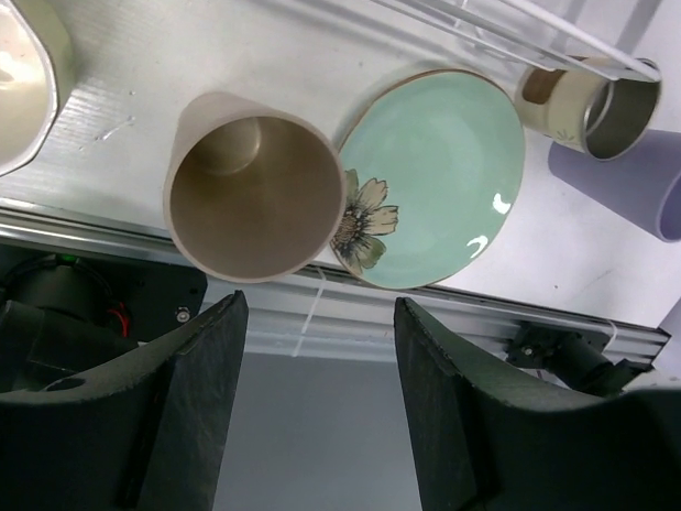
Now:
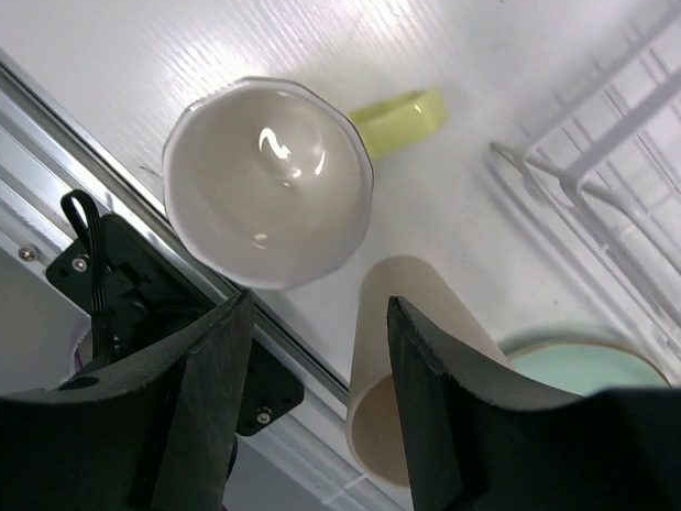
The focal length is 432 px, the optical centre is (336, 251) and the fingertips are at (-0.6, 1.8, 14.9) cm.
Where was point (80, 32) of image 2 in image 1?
out of view
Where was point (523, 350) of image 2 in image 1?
[354, 122]
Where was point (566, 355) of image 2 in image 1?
[394, 105]
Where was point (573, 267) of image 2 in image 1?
[354, 20]
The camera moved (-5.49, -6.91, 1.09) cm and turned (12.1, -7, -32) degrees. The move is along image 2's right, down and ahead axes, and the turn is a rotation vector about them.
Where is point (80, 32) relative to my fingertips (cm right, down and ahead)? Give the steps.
In image 1: out of view, so can't triangulate
Depth ~ 24.4 cm
Right of the camera ~ -14.6 cm
Down from the camera ~ -12.6 cm
From the fingertips = (right, down, depth) - fingertips = (-14.6, -12.6, 24.4) - (-0.6, 1.8, 14.9) = (-14.0, -14.4, 9.5) cm
Is that point where the fingertips would close? no
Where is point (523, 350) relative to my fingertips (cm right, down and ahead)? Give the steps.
In image 1: (354, 122)
Lens distortion: small
Corrected for the turn = (354, 122) rotated by (-12.1, 7, 32) degrees = (444, 253)
Shift in y = 253 - 350 = -97 px
Pixels from centre = 253 - 251 = 2 px
Depth = (focal length * move down - pixels from centre * move ahead) / shift = (432 * (-6.91) - 2 * 1.09) / (-97) = (-2985.12 - 2.18) / (-97) = -2987.3 / (-97) = 30.8 cm
Right of the camera = (x - centre x) * depth / focal length = (523 - 336) * 30.8 / 432 = 13.3 cm
Down from the camera = (y - centre y) * depth / focal length = (350 - 251) * 30.8 / 432 = 7.1 cm
From the fingertips = (right, down, depth) - fingertips = (13.3, 7.1, 30.8) - (-0.6, 1.8, 14.9) = (13.9, 5.3, 15.9) cm
Is that point where the fingertips would close? no
